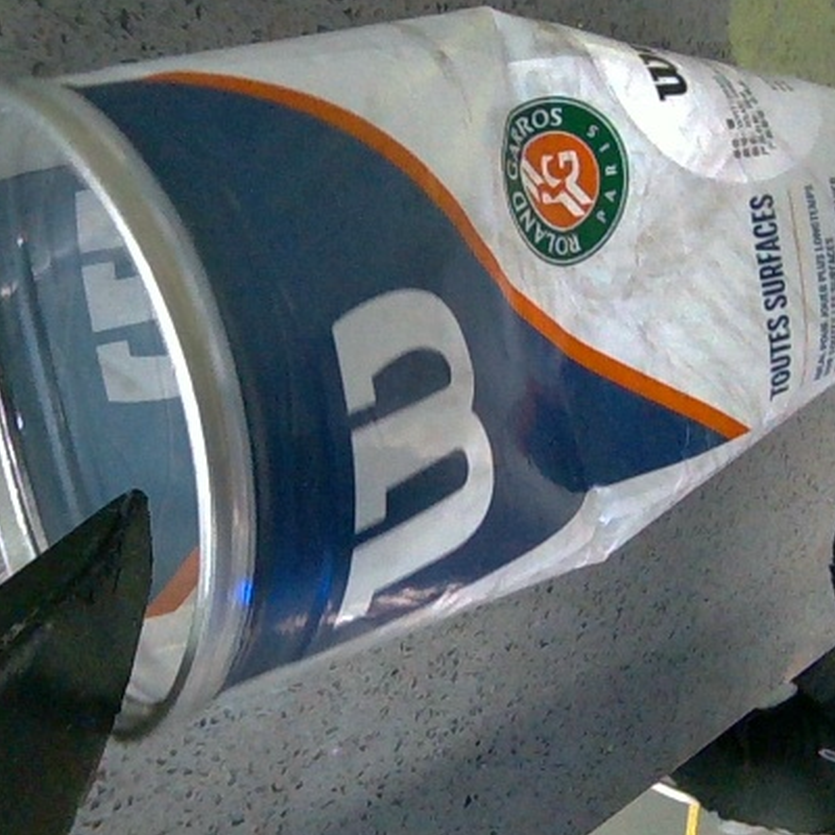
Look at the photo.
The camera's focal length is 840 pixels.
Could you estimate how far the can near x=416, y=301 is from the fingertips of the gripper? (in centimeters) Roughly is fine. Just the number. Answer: 3
